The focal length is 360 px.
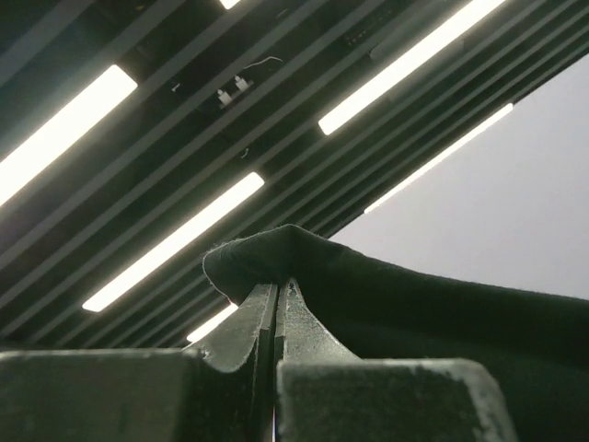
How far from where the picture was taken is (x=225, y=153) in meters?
1.855

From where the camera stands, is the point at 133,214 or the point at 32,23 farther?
the point at 133,214

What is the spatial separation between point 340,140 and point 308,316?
2.070 metres

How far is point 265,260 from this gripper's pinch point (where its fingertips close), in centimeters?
1.2

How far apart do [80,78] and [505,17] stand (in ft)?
6.967

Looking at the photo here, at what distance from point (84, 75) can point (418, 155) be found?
73.80 inches

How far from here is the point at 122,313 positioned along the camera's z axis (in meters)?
2.358

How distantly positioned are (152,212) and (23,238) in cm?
64.2

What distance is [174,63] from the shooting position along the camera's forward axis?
1471 mm

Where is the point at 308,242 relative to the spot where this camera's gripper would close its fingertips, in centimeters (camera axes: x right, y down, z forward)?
(1.2, -1.6, 1.7)

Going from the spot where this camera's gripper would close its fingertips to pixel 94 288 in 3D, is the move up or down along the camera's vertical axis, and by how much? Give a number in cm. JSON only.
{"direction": "down", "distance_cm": 36.3}

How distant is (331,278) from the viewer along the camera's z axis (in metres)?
0.168

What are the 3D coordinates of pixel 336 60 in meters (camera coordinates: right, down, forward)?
(0.176, -0.802, 1.751)

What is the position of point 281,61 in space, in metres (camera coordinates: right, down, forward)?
(-0.091, -0.768, 1.688)

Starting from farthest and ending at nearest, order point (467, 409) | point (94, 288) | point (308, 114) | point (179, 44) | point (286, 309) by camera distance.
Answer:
point (94, 288) → point (308, 114) → point (179, 44) → point (286, 309) → point (467, 409)

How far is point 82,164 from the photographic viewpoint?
169.6 centimetres

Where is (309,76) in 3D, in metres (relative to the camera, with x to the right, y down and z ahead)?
(0.046, -0.730, 1.775)

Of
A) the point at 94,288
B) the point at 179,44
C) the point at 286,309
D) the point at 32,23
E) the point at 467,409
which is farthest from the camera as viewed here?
the point at 94,288

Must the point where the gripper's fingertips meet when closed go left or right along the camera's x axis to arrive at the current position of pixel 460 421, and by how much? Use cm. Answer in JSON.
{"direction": "right", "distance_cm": 2.2}

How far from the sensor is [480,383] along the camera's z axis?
0.106ft

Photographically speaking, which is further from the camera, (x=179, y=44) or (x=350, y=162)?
(x=350, y=162)

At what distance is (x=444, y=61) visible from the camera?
1.989 metres

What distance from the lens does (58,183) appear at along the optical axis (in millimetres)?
1717

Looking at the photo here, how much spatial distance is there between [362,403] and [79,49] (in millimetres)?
1688

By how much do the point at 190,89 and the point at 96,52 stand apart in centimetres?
38.5

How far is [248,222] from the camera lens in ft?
7.223

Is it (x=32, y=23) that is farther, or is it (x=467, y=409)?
(x=32, y=23)
